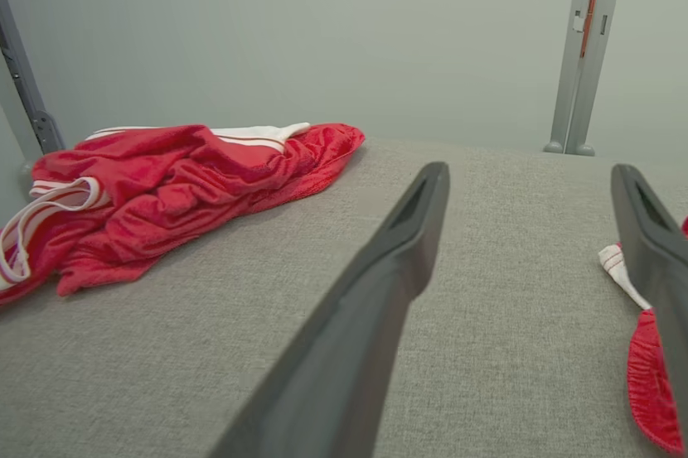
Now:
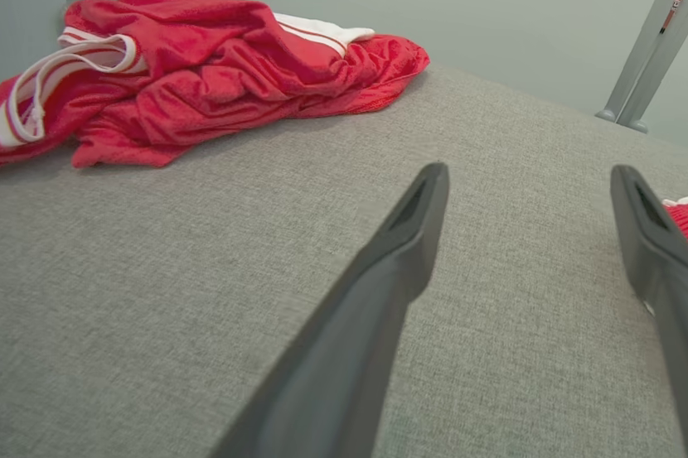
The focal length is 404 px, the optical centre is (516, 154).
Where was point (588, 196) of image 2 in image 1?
[515, 220]
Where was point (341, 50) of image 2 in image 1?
[280, 147]
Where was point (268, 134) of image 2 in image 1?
[225, 233]
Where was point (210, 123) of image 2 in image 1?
[171, 234]
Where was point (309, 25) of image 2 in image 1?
[247, 132]
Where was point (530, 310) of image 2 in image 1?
[467, 323]
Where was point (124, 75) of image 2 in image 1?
[92, 210]
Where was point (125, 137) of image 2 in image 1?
[100, 261]
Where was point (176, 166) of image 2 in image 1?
[149, 276]
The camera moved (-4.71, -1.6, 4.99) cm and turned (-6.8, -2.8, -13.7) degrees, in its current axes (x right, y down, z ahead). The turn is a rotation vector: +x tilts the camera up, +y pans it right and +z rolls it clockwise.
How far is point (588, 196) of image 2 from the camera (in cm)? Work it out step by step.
In image 1: (515, 220)
Lens distortion: small
Without the rotation = (515, 220) rotated by (6.8, 2.8, 13.7) degrees = (525, 172)
Parallax in x = 525 − 588 = -63 px
Pixels from centre = 525 − 516 = 9 px
Depth = (focal length × move right − pixels from centre × move ahead) ÷ parallax = (404 × (-4.71) − 9 × 4.99) ÷ (-63) = (-1902.84 − 44.91) ÷ (-63) = -1947.75 ÷ (-63) = 30.9 cm
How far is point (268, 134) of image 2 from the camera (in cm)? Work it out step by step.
In image 1: (225, 233)
Lens distortion: too large to triangulate
Depth ≈ 27.0 cm
